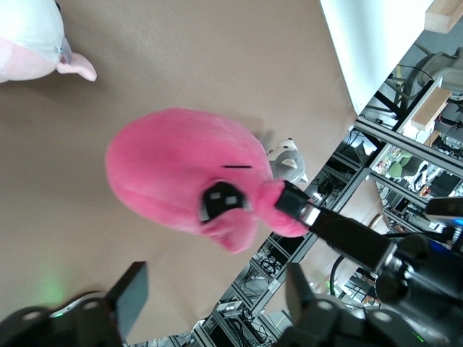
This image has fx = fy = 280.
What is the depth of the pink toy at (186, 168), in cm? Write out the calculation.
Real size ≈ 19.7 cm
Edges: (113, 139), (274, 203)
Size in the image = sqrt((274 - 113)^2 + (203 - 139)^2) = 173 px
Depth = focal length * real size / size in the image = 280 * 19.7 / 173 = 31.9 cm
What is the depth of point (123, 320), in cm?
12.1
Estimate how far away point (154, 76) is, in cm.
51.9
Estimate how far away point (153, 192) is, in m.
0.30
